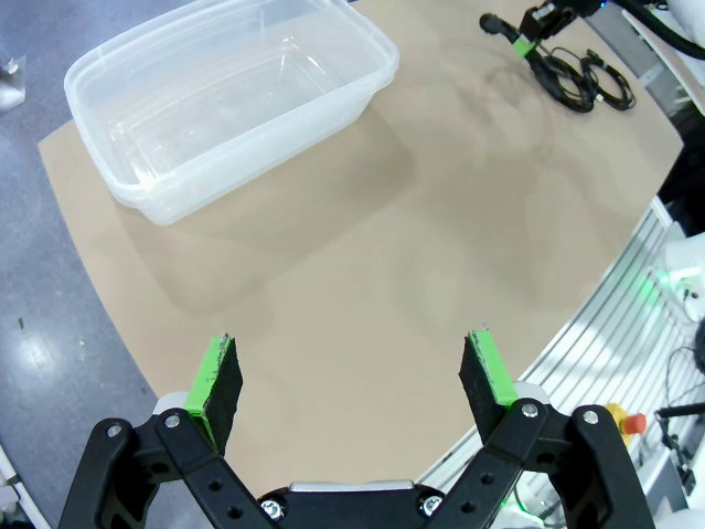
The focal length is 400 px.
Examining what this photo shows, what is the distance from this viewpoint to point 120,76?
369mm

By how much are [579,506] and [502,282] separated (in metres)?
0.420

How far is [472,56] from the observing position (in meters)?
0.602

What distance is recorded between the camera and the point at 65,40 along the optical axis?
141.3cm

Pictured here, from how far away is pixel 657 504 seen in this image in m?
0.517

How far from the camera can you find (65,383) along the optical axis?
102.2cm

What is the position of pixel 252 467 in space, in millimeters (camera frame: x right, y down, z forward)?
(-99, 199, 349)

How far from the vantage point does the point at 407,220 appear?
1.542 ft

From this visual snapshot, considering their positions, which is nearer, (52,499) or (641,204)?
(641,204)

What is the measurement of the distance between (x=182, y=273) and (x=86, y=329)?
1.007 metres

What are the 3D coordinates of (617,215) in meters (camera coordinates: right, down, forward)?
(0.450, -0.084, 0.574)

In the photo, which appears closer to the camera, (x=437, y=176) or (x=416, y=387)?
(x=416, y=387)

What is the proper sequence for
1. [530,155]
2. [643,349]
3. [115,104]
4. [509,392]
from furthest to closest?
[643,349] > [530,155] > [115,104] > [509,392]

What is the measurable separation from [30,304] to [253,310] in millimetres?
1220

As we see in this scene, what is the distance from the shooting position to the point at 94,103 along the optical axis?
1.188 feet

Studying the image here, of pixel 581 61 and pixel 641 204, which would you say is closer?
pixel 641 204

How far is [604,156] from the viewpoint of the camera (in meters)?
0.612

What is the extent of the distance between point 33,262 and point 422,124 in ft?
4.526

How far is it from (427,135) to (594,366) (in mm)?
527

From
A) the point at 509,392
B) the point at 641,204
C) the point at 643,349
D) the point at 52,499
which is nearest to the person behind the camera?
the point at 509,392

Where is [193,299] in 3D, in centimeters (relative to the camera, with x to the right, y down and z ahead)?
(-16.3, 3.6, 38.7)

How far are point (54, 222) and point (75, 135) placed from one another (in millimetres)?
1056

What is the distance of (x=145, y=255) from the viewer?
15.28 inches
